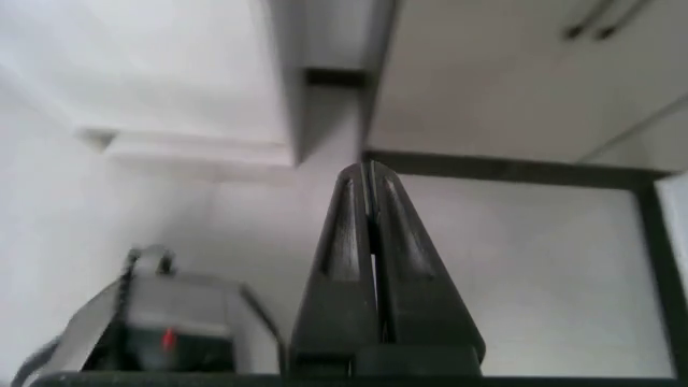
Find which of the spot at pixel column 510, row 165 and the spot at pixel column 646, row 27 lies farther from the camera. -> The spot at pixel column 510, row 165.
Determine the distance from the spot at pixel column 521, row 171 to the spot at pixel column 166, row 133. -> Approx. 110.3 cm.
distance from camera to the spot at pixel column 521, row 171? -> Approx. 112.5 cm.
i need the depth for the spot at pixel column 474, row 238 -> Approx. 103.4 cm.
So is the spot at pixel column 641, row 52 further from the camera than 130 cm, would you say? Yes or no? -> No.
